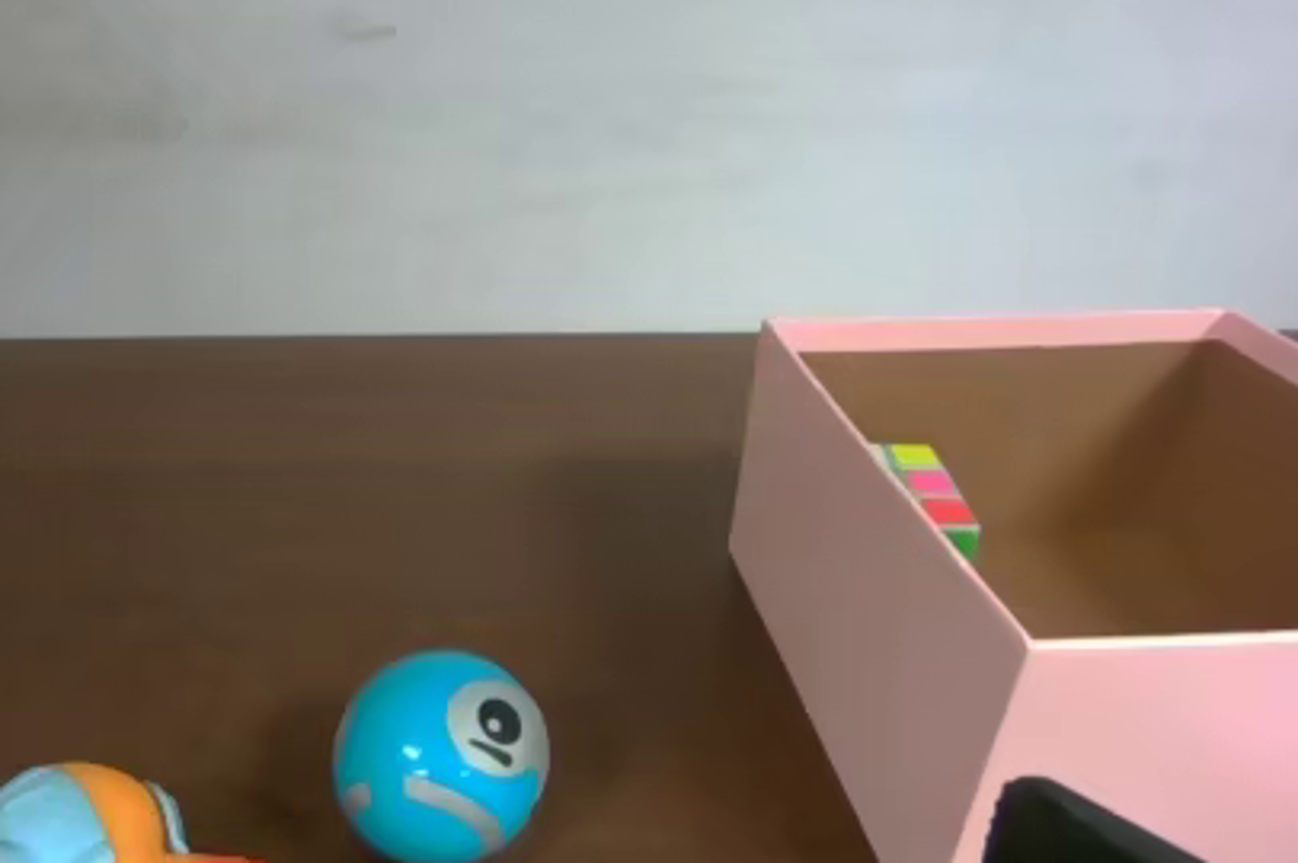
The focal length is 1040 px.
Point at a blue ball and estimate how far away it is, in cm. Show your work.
Position in the image: (445, 736)
Edge pixels: (334, 760), (548, 760)
Size in the image = 548 − 334 = 214 px
Real size ≈ 5.6 cm
Distance from the camera = focal length × real size / size in the image = 1040 × 5.6 / 214 = 27.2 cm
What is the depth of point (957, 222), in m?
0.603
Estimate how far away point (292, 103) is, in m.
0.550
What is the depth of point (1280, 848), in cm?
26.4
